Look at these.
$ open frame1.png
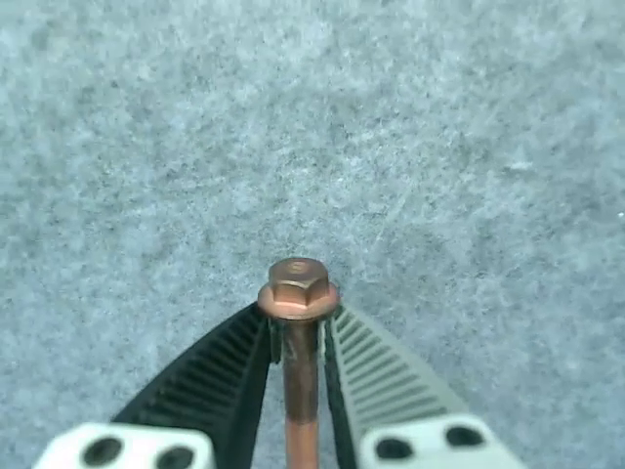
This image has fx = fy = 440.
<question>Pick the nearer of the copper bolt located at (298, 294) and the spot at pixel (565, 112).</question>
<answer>the copper bolt located at (298, 294)</answer>
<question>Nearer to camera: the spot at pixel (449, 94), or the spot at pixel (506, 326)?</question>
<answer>the spot at pixel (449, 94)</answer>
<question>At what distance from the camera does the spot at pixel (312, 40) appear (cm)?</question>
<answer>12.8 cm</answer>
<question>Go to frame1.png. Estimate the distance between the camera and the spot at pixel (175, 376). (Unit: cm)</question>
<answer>8.9 cm</answer>
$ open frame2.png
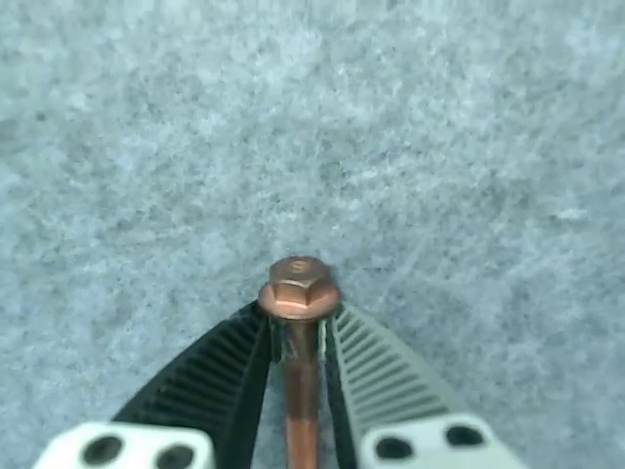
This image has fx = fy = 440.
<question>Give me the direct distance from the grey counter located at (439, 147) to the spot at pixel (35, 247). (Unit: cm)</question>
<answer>10.4 cm</answer>
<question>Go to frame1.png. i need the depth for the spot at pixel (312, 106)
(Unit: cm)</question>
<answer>13.4 cm</answer>
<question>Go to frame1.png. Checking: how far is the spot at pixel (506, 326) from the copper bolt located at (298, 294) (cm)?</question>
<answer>8.8 cm</answer>
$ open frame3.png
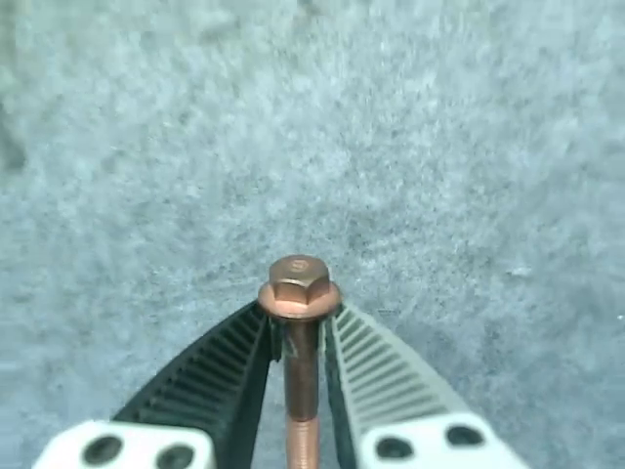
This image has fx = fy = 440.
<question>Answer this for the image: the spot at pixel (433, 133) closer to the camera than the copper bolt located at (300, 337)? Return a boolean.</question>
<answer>false</answer>
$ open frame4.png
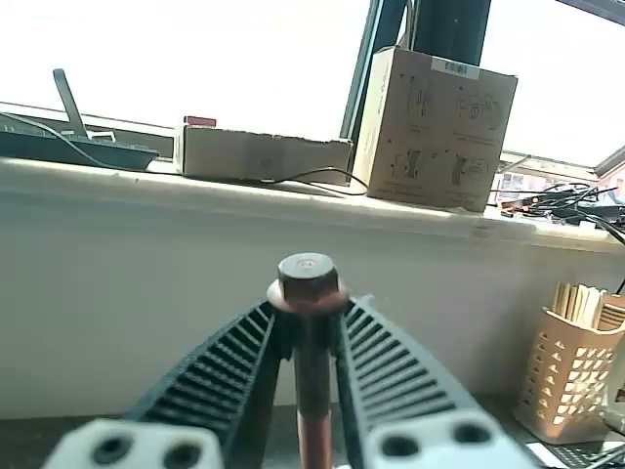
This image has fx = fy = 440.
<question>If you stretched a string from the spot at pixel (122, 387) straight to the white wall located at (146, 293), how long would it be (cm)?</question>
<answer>10.2 cm</answer>
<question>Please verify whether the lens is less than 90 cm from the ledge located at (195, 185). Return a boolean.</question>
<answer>true</answer>
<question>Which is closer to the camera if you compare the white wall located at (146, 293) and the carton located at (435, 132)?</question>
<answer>the white wall</answer>
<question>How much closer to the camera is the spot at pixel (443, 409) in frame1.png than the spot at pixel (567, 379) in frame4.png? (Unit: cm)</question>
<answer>45.8 cm</answer>
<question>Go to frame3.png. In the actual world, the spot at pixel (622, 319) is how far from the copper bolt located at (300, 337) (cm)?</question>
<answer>11.4 cm</answer>
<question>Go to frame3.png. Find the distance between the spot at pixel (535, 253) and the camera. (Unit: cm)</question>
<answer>14.9 cm</answer>
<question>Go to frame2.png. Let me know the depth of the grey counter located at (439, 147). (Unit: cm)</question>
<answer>9.9 cm</answer>
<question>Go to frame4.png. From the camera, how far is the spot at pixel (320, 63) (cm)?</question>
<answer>87.4 cm</answer>
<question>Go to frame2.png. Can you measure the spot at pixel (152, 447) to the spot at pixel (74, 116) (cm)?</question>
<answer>7.4 cm</answer>
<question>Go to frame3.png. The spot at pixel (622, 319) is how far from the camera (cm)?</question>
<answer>14.9 cm</answer>
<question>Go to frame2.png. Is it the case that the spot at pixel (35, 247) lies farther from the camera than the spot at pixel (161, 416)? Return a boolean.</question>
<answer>true</answer>
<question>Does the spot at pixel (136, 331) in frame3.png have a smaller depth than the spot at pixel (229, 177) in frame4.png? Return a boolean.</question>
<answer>true</answer>
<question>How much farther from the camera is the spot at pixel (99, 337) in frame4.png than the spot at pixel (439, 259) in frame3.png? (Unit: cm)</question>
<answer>29.1 cm</answer>
